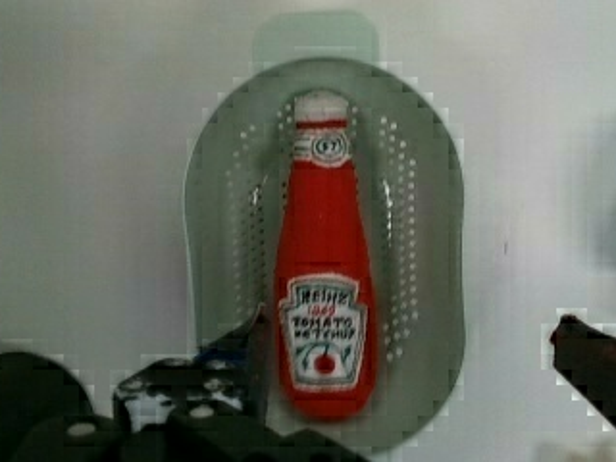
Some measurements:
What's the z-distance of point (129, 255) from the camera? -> 0.398 meters
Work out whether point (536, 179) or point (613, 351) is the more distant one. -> point (536, 179)
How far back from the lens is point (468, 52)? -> 0.376 meters
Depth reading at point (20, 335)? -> 0.399 meters
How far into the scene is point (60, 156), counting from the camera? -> 0.396 meters
